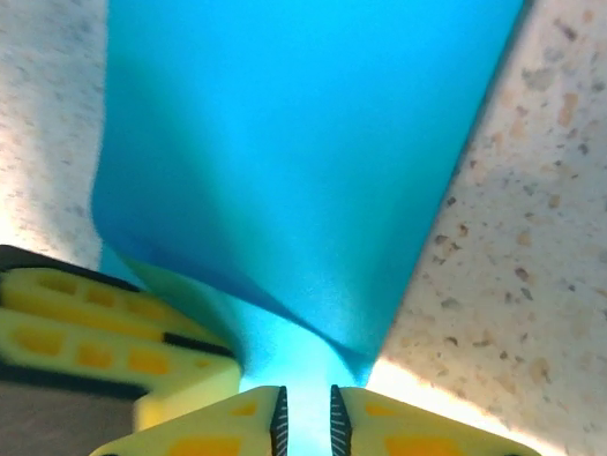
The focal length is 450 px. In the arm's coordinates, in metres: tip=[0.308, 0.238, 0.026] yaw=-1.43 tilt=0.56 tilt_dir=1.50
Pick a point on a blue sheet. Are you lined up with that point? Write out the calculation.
Blue sheet: at (294, 99)
Where the gripper would land: (346, 365)
Gap right in the image ~ -0.014 m
Gap up in the image ~ 0.060 m
Image right, in the arm's axes = (cos(yaw), sin(yaw)) = (cos(-1.43), sin(-1.43)) = (0.140, -0.990)
Image up, in the arm's axes = (-sin(yaw), cos(yaw)) = (0.990, 0.140)
Move = gap right * image right + gap up * image up = -0.014 * (0.140, -0.990) + 0.060 * (0.990, 0.140) = (0.057, 0.022) m
Target = tip + move = (0.308, 0.238) + (0.057, 0.022) = (0.365, 0.260) m
Length of the move = sqrt(0.057**2 + 0.022**2) = 0.061 m
Lined up (within 0.02 m)? 0.061 >= 0.02, so no
